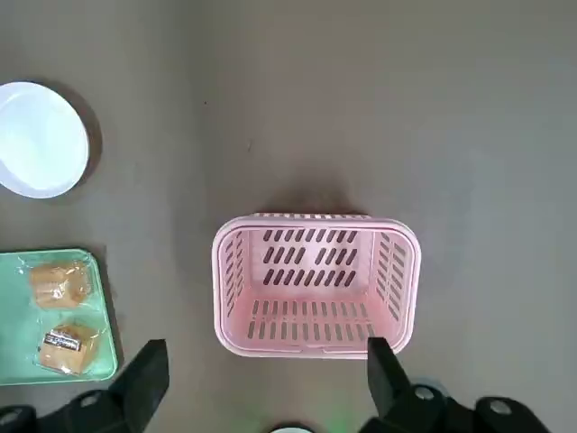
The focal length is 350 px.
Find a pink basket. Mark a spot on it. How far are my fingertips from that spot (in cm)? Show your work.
Where the fingertips would meet: at (270, 340), depth ≈ 15.6 cm
Pink basket: at (309, 284), depth ≈ 63.0 cm
Forward = object depth - fingertip depth = 63.0 - 15.6 = 47.4 cm
Right of the fingertips ≈ 4.5 cm
Down from the fingertips ≈ 6.5 cm
Total distance = sqrt(forward^2 + right^2 + down^2) = sqrt(47.4^2 + 4.5^2 + 6.5^2) = 48.1 cm
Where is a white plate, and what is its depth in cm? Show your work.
Location: (42, 131)
Edge pixels: (44, 87), (44, 198)
Size in pixels = 198 - 87 = 111 px
Actual size ≈ 18.1 cm
Distance = focal length * actual size / size in pixels = 350 * 18.1 / 111 = 57.1 cm
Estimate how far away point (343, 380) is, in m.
0.67
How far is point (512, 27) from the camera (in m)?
0.52
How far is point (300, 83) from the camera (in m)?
0.55
